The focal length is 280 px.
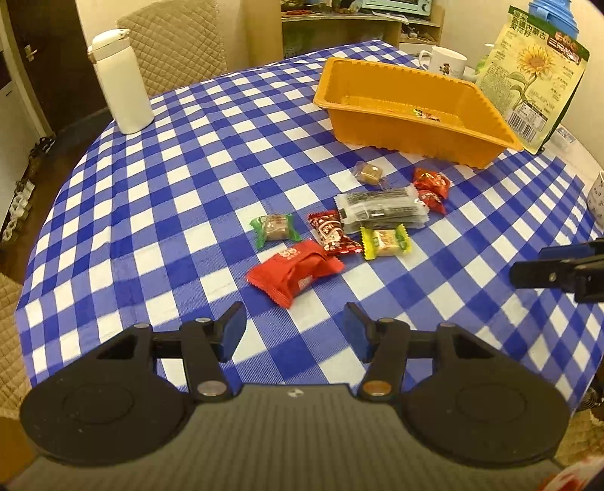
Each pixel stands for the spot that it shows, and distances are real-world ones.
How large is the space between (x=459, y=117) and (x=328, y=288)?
1.346 ft

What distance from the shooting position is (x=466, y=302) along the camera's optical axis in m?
0.213

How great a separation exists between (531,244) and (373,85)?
353 mm

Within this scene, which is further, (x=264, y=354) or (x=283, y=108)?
(x=283, y=108)

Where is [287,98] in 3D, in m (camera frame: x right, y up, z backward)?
(-0.011, 0.234, -0.430)

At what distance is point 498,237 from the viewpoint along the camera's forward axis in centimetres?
25.4

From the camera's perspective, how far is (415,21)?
3.095 ft

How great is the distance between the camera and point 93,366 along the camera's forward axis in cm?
5.7

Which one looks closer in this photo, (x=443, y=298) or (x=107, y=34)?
(x=443, y=298)

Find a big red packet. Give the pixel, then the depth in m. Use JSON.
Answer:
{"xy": [296, 272], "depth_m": 0.213}

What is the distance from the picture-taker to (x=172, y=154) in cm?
35.0

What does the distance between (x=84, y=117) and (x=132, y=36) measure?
2030mm

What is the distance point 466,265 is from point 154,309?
0.291 meters

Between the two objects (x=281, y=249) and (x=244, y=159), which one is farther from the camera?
(x=244, y=159)

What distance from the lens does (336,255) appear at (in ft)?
0.811

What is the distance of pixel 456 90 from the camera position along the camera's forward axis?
1.260 ft

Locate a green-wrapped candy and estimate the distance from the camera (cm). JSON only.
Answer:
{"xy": [275, 227], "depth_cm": 25.3}

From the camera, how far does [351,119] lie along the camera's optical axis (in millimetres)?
307

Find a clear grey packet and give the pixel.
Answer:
(381, 208)

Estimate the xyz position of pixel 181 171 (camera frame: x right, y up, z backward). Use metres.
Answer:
(-0.141, 0.084, -0.326)

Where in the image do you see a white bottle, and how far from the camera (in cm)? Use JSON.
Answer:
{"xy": [121, 81], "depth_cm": 33.0}
